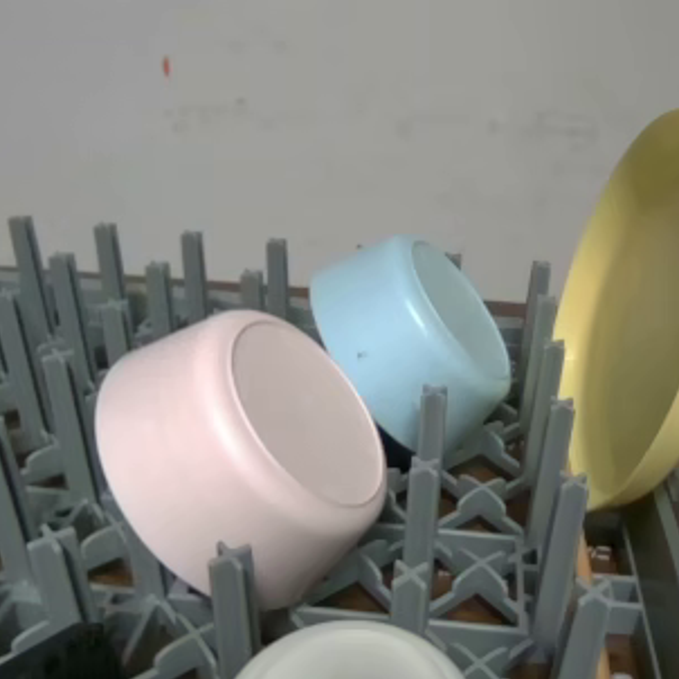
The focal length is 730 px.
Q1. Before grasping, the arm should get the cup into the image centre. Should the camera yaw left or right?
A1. left

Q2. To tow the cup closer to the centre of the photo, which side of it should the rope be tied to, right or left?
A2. right

